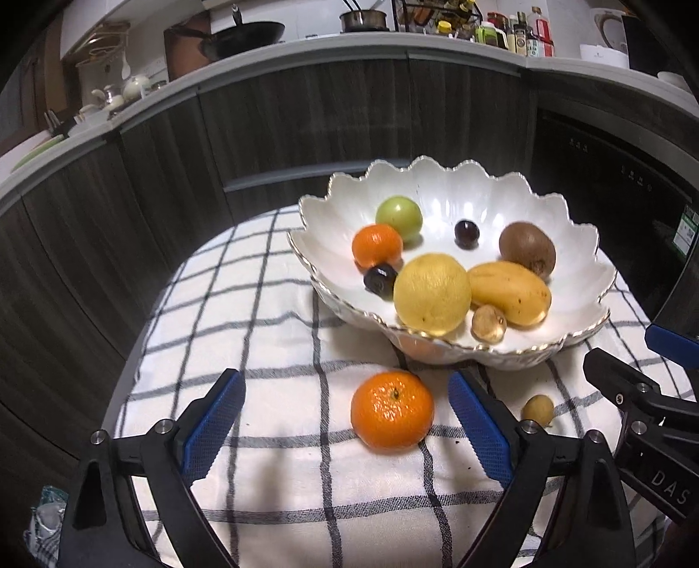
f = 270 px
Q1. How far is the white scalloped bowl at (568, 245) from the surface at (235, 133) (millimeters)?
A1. 821 mm.

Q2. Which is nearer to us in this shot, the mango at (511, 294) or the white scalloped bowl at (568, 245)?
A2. The mango.

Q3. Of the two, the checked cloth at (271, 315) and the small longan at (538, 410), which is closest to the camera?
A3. The small longan.

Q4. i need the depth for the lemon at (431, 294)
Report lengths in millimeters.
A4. 158 mm.

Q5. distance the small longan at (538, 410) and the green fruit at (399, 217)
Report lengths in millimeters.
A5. 205 mm.

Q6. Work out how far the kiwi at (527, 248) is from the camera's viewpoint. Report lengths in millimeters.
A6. 188 mm.

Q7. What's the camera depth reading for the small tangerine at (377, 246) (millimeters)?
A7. 227 mm.

